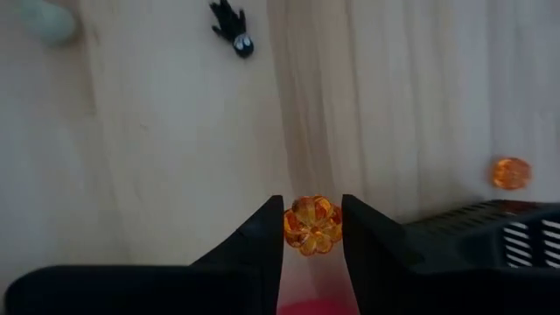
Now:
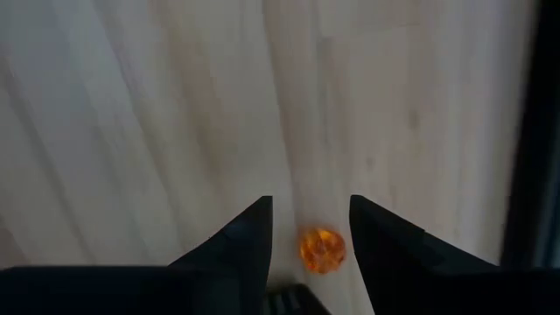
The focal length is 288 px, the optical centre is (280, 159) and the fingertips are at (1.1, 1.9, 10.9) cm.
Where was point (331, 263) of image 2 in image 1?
[521, 181]
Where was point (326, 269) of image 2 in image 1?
[517, 186]
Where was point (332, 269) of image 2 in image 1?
[521, 185]
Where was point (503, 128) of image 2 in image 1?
out of view
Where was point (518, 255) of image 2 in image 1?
out of view
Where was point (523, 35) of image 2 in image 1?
out of view
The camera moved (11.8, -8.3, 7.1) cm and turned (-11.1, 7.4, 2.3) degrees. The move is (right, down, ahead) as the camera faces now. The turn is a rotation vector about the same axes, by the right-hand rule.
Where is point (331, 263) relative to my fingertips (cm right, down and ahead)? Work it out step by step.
Match in image 1: (521, 181)
Lens distortion: small
Corrected for the turn = (521, 181) rotated by (11.1, -7.4, -2.3) degrees = (465, 117)
Parallax in y = 117 - 263 = -146 px
Pixels from centre = 117 - 159 = -42 px
Depth = (focal length × move down - pixels from centre × move ahead) / parallax = (288 × (-8.3) - (-42) × 7.1) / (-146) = (-2390.4 - (-298.2)) / (-146) = -2092.2 / (-146) = 14.3 cm
Right of the camera = (x - centre x) × depth / focal length = (331 - 280) × 14.3 / 288 = 2.5 cm
Down from the camera = (y - centre y) × depth / focal length = (263 - 159) × 14.3 / 288 = 5.2 cm
Offset = (right, down, depth) - fingertips = (2.5, 5.2, 14.3) - (1.1, 1.9, 10.9) = (1.4, 3.3, 3.4) cm
If I closed now, would that point be between the fingertips? no
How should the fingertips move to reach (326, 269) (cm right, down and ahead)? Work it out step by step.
Match in image 1: (517, 186)
Lens distortion: small
Corrected for the turn = (517, 186) rotated by (11.1, -7.4, -2.3) degrees = (461, 122)
Parallax in y = 122 - 269 = -147 px
Pixels from centre = 122 - 159 = -37 px
Depth = (focal length × move down - pixels from centre × move ahead) / parallax = (288 × (-8.3) - (-37) × 7.1) / (-147) = (-2390.4 - (-262.7)) / (-147) = -2127.7 / (-147) = 14.5 cm
Right of the camera = (x - centre x) × depth / focal length = (326 - 280) × 14.5 / 288 = 2.3 cm
Down from the camera = (y - centre y) × depth / focal length = (269 - 159) × 14.5 / 288 = 5.5 cm
Offset = (right, down, depth) - fingertips = (2.3, 5.5, 14.5) - (1.1, 1.9, 10.9) = (1.2, 3.6, 3.6) cm
If I closed now, would that point be between the fingertips? no
